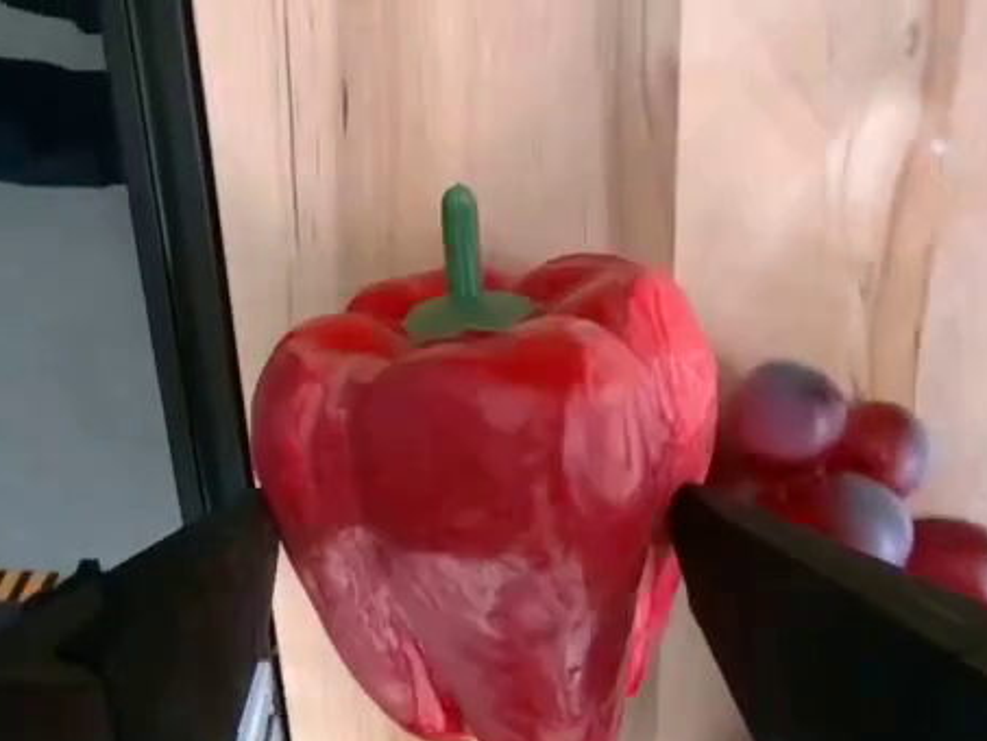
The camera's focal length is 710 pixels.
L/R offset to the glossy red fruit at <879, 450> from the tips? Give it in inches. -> right 2.7
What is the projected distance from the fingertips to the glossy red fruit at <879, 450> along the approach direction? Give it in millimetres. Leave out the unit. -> 15
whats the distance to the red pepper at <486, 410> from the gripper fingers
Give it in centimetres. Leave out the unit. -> 3.0
